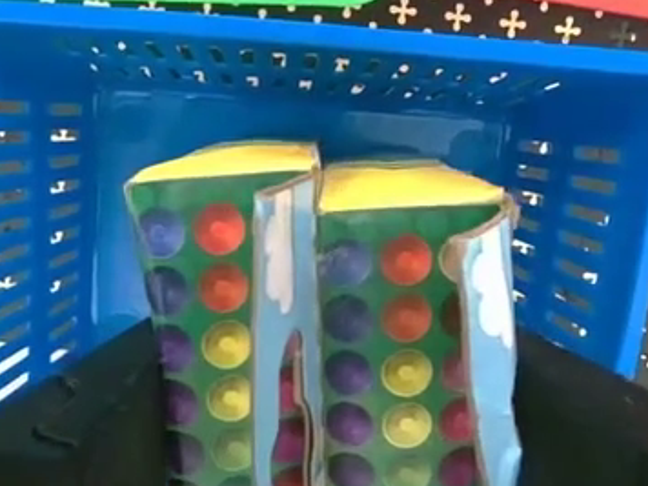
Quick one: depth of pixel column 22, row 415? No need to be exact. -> 6 cm
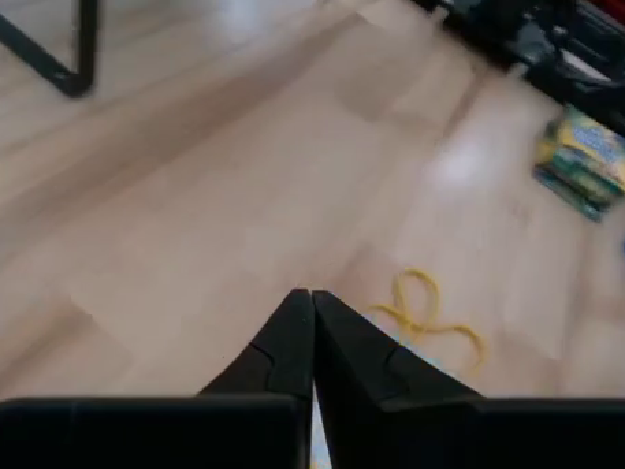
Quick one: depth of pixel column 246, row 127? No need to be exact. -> 28 cm
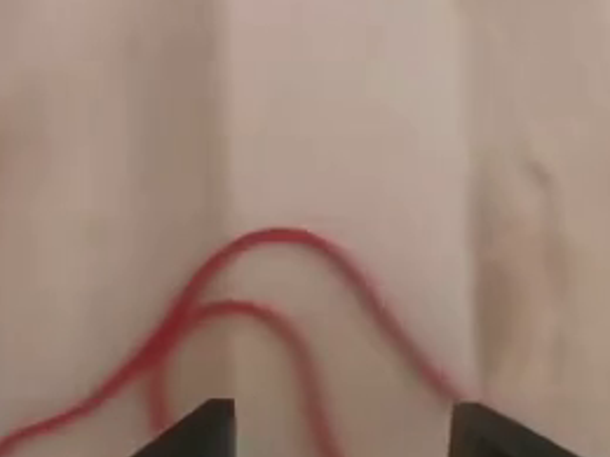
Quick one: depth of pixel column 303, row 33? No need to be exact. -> 14 cm
